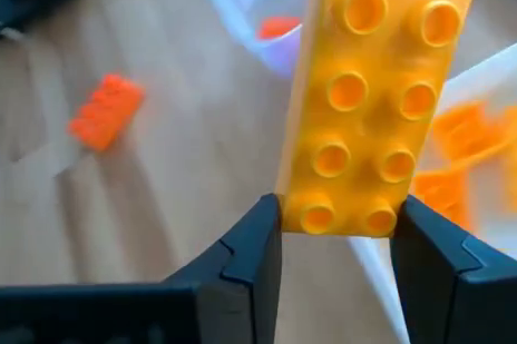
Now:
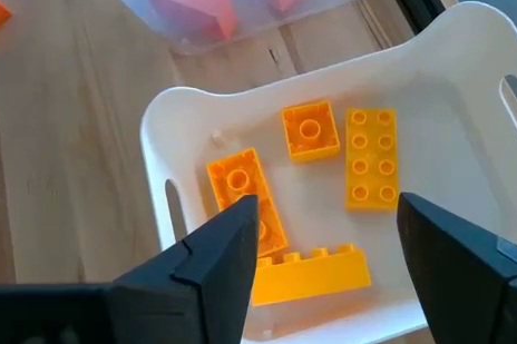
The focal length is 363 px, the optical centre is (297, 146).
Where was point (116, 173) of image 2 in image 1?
hidden
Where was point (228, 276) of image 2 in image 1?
on the gripper
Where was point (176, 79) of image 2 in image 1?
hidden
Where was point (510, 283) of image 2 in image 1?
on the gripper
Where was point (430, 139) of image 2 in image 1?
out of view
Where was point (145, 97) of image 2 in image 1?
[279, 141]
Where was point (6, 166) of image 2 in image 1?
[170, 230]
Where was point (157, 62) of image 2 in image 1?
[282, 106]
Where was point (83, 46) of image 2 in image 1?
[210, 107]
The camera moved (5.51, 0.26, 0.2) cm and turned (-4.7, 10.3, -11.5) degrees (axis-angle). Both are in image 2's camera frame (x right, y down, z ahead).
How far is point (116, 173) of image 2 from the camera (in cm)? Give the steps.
Same point in image 1: hidden, so can't triangulate
Depth ≈ 25.8 cm
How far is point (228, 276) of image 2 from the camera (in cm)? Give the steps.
Same point in image 1: it moves with the camera, so can't triangulate
Depth ≈ 7.5 cm
